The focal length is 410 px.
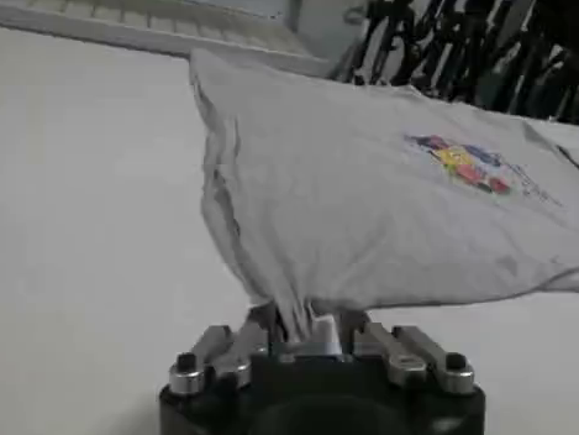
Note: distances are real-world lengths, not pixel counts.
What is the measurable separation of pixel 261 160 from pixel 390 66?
976 mm

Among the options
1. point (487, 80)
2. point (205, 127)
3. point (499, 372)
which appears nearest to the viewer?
point (499, 372)

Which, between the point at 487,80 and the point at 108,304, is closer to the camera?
the point at 108,304

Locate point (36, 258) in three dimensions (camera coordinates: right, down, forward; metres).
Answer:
(-0.144, 0.023, 0.228)

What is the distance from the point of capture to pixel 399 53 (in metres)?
1.18

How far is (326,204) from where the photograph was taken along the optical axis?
13.83 inches

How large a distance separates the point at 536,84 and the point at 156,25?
49.86 inches

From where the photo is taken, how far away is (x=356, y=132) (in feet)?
1.65

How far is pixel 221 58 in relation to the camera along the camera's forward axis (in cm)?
59.7

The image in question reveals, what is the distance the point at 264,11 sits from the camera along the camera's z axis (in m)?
1.25

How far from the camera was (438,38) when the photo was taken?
3.880 feet

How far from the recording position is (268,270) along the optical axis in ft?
0.87

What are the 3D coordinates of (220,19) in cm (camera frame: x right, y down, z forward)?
(-19.2, -54.8, 112.2)

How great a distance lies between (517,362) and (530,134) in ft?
1.80

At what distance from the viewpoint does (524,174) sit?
530 mm

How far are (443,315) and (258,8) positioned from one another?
47.66 inches

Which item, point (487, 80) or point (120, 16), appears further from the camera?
point (487, 80)
